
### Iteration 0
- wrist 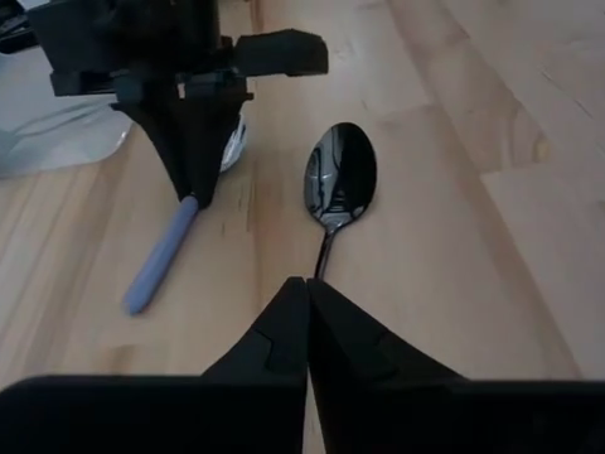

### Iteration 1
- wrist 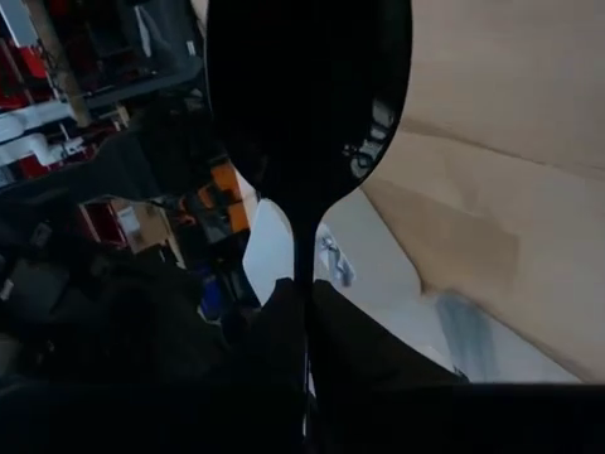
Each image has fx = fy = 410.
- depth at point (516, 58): 19.1 cm.
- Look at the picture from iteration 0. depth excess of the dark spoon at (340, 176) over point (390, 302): 3.6 cm.
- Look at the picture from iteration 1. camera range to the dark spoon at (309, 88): 9.2 cm.
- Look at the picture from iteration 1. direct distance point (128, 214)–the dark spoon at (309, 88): 237.8 cm.
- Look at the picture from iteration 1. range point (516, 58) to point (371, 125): 13.6 cm.
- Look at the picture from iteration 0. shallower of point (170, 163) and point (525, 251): Point (525, 251).
